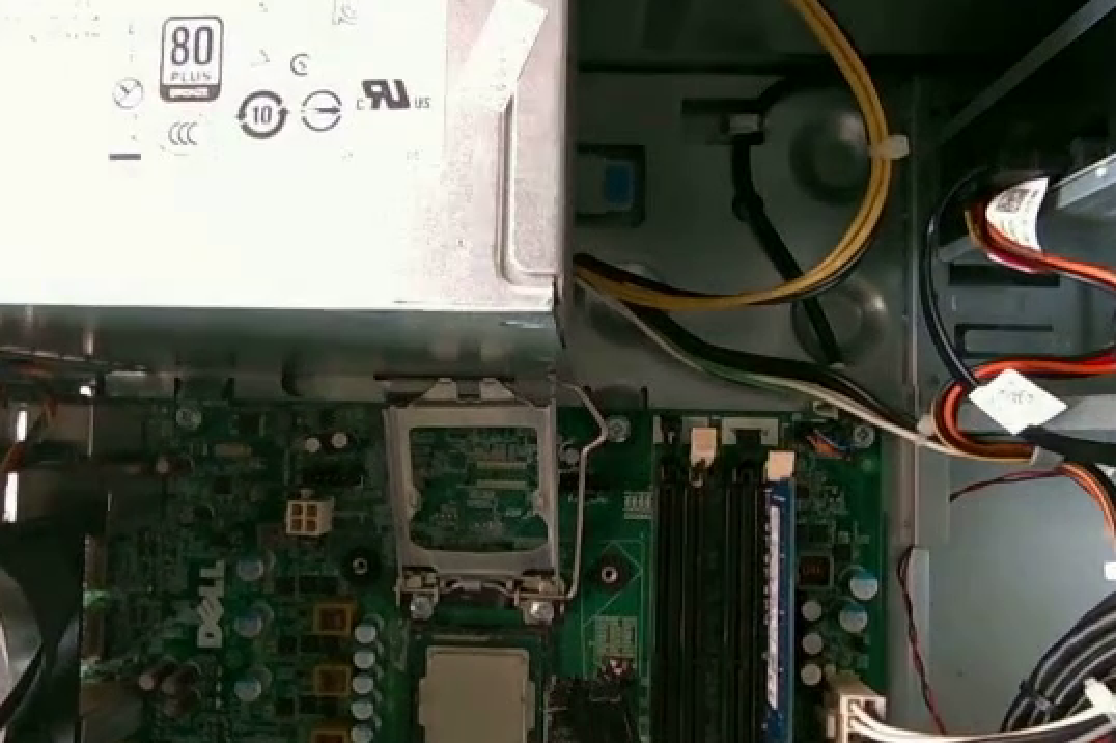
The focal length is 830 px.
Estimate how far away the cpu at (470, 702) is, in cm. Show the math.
Actual size ≈ 3.2 cm
Edges: (420, 702), (529, 702)
Size in pixels = 529 − 420 = 109 px
Distance from the camera = focal length × actual size ÷ size in pixels = 830 × 3.2 ÷ 109 = 24.4 cm
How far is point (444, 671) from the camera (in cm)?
24.0
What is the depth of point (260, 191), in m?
0.111
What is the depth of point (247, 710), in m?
0.248
